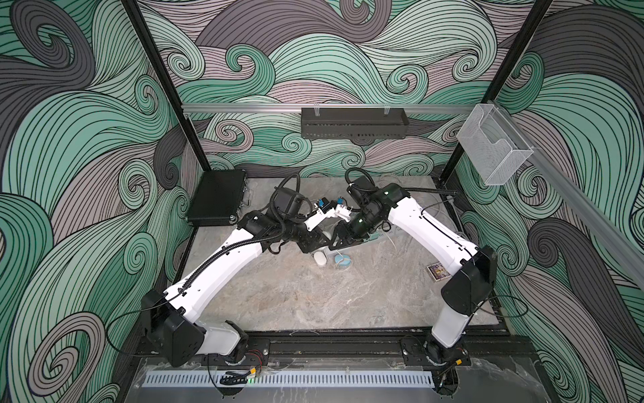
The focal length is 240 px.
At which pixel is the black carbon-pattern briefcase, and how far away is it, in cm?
(218, 196), 109.0 cm
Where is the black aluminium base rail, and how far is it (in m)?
(411, 348), 0.751 m
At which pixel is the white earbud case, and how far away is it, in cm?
(320, 258), 93.4 cm
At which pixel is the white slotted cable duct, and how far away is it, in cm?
(423, 377), 71.2 cm
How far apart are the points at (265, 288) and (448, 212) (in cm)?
87.2
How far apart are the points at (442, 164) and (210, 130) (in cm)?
110.2
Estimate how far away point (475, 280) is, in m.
0.438
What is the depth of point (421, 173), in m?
1.261
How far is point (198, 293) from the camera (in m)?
0.422
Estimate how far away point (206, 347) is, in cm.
52.9
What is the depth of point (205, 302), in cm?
43.7
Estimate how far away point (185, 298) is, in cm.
41.4
